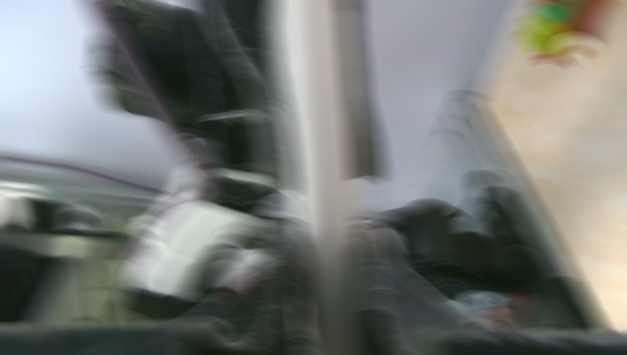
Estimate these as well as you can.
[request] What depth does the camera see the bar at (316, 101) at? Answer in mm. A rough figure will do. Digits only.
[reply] 116
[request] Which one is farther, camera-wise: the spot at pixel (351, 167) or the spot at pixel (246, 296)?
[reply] spot at pixel (351, 167)
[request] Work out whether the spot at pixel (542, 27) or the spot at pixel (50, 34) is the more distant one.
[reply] spot at pixel (50, 34)
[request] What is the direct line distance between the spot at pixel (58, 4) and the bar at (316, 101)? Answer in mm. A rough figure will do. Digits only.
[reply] 646
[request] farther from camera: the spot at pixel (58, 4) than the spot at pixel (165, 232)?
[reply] Yes
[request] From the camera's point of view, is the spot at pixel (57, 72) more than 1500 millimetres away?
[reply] No
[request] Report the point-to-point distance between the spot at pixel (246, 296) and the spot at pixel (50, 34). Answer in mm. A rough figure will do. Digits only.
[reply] 697
